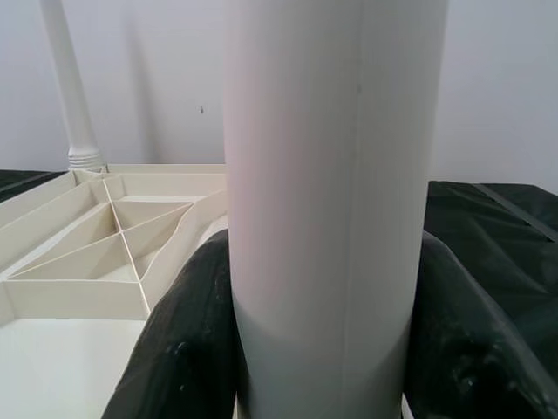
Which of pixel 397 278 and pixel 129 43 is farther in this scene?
pixel 129 43

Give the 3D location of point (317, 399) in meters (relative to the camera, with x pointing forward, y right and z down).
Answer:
(0.062, 0.007, 0.035)

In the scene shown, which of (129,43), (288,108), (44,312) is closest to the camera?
(288,108)

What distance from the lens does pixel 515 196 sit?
1.802 ft

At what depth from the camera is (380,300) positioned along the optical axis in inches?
2.32

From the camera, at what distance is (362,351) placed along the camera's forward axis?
2.38 inches

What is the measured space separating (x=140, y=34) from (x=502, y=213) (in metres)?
0.625

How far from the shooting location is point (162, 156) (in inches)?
25.89

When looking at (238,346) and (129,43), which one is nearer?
(238,346)

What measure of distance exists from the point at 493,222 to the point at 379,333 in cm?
49.8

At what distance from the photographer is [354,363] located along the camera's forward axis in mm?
61

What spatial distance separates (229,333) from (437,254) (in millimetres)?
41

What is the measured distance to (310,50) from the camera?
5.4cm

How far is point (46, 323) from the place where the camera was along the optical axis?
273 mm

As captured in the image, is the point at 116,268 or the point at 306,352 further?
the point at 116,268

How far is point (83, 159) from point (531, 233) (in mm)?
577

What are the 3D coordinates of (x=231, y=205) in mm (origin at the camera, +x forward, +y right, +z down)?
(64, -8, 0)

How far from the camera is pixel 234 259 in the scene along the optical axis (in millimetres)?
64

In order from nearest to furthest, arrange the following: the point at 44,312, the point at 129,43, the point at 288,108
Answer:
the point at 288,108 < the point at 44,312 < the point at 129,43

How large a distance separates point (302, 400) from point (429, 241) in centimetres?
3.8

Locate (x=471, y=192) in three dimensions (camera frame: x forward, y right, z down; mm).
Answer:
(562, 312, -17)

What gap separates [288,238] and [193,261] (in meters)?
0.022

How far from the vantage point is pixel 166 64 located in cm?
59.5
